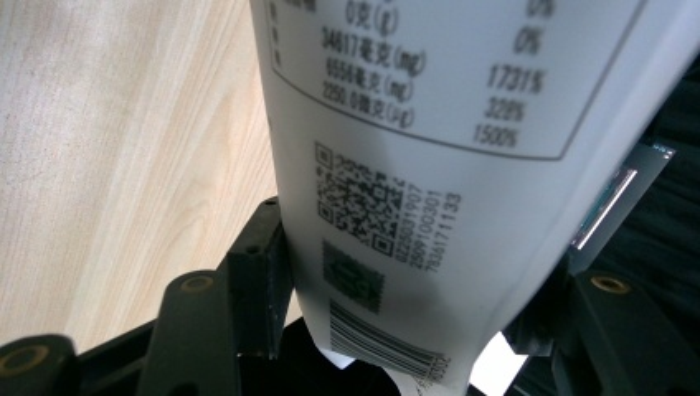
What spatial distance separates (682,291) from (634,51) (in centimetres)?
200.0

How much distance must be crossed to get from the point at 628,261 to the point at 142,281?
1.821 m

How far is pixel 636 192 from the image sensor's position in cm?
114.1

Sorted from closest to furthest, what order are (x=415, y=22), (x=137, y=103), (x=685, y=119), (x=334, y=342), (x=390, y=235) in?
(x=415, y=22)
(x=390, y=235)
(x=334, y=342)
(x=137, y=103)
(x=685, y=119)

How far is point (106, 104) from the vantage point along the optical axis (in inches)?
6.24

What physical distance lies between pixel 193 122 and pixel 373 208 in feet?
0.572

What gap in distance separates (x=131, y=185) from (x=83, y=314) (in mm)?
84

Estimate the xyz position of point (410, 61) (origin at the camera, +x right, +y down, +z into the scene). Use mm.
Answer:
(8, -17, 45)

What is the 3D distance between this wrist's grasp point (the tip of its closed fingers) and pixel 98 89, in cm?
13.4

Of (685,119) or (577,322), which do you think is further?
(685,119)

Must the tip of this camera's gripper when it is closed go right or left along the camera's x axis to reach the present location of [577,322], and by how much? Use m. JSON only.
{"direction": "right", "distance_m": 0.034}

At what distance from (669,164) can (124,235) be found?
1.803 m

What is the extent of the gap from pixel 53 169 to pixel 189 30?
87 mm

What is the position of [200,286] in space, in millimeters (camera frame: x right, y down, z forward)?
(-28, 17, 67)

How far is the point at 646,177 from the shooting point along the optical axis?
1.126 m

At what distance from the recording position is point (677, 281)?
1.464 meters

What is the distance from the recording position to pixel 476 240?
0.197 ft

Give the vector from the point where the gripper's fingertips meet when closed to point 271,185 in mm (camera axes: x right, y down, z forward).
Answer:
(-74, -16, 187)

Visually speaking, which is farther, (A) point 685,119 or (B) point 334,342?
(A) point 685,119

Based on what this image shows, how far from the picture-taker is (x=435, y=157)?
0.052 m

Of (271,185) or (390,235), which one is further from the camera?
(271,185)

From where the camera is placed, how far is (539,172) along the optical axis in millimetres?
51

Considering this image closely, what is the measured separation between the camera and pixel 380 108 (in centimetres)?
5.0

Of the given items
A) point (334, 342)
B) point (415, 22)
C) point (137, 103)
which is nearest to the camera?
point (415, 22)

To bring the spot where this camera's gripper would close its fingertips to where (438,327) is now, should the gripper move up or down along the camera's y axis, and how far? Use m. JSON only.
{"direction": "down", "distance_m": 0.021}

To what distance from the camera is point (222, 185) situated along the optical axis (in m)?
0.248

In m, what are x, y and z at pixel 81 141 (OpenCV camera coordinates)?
(-0.118, -0.025, 0.157)
